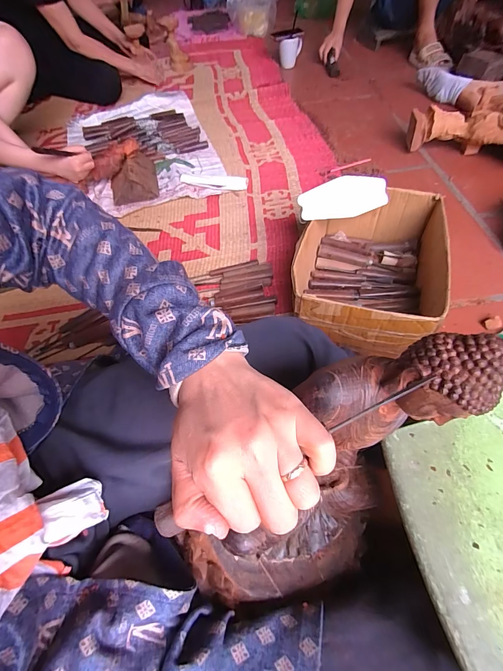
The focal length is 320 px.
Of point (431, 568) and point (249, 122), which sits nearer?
point (431, 568)

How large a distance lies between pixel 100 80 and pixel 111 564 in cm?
169.4

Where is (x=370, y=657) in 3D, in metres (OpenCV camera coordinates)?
(0.091, 0.248, 0.247)

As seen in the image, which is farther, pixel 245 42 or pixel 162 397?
pixel 245 42

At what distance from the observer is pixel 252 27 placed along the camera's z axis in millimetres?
1514

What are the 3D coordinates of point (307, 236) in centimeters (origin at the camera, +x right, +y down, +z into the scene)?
(10.5, -18.8, 60.6)

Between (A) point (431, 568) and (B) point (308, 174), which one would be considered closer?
(A) point (431, 568)

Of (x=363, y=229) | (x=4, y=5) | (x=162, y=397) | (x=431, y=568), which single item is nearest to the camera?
(x=431, y=568)

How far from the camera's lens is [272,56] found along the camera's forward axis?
148.7 centimetres

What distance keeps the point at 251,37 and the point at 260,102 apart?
644 mm

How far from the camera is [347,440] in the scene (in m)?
0.251

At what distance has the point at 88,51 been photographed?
1208 mm

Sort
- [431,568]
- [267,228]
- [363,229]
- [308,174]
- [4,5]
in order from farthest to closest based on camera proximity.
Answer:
[4,5], [308,174], [267,228], [363,229], [431,568]

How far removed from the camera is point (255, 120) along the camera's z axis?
114.8 centimetres

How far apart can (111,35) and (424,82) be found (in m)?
1.252

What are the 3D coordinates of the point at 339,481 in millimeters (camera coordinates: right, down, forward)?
(85, 142, 312)

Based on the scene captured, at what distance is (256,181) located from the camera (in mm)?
957

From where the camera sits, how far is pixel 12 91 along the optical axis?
847 mm

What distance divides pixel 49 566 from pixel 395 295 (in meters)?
0.642

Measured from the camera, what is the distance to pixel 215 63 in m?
1.430

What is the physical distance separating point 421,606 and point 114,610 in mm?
260

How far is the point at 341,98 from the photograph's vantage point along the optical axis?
119.8 centimetres

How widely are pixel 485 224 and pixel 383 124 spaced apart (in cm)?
49.4
